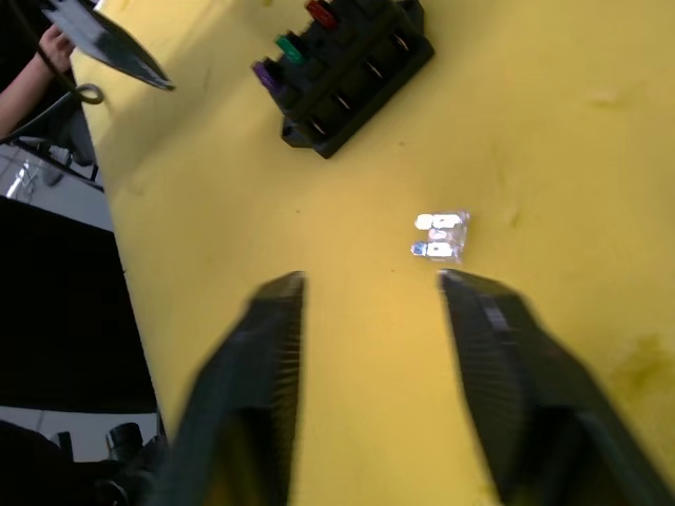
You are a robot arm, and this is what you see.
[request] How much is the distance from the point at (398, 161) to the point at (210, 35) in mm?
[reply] 200 millimetres.
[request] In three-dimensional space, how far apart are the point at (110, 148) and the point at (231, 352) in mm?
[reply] 330 millimetres.
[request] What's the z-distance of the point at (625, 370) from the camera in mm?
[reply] 107 millimetres.
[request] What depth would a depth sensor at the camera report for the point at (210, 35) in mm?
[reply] 287 millimetres.
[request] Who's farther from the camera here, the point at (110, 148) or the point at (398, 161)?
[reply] The point at (110, 148).
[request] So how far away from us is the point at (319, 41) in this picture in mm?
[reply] 175 millimetres.
